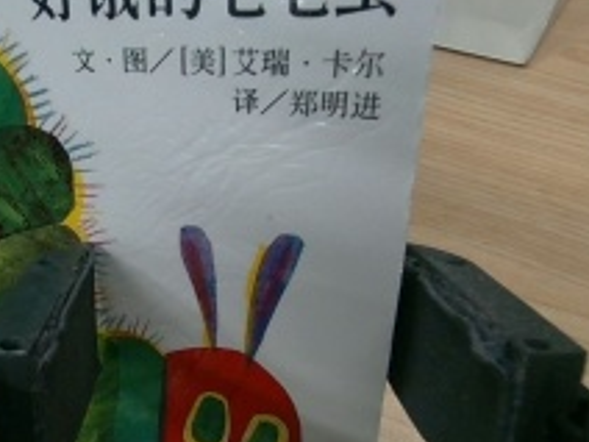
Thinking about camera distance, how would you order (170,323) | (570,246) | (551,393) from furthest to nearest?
(570,246)
(170,323)
(551,393)

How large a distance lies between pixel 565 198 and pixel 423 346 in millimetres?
119

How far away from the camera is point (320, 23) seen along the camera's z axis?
8.0 cm

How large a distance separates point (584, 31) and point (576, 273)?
0.105 metres

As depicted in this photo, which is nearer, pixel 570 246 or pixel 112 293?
pixel 112 293

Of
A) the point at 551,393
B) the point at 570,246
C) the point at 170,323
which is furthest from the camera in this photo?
the point at 570,246

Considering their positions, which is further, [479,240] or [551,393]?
[479,240]

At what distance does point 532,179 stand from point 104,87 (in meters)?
0.147

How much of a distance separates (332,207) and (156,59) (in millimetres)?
32

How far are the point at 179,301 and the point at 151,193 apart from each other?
0.017 meters

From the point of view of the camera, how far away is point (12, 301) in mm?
74

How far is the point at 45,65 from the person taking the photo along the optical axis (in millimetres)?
85

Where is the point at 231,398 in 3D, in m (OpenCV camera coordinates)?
(-0.010, 0.028, 0.095)

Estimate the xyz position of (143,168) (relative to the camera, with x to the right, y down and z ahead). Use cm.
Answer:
(-2.2, -0.8, 8.7)

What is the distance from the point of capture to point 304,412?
0.094 meters

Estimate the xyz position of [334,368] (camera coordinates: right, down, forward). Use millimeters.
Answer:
(6, 22, 92)

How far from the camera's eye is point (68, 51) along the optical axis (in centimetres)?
8.4

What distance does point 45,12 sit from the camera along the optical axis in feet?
0.270

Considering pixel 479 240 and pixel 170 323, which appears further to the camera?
pixel 479 240

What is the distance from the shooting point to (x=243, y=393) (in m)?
0.094

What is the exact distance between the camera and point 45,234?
0.303ft

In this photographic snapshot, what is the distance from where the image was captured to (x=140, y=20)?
0.267 feet
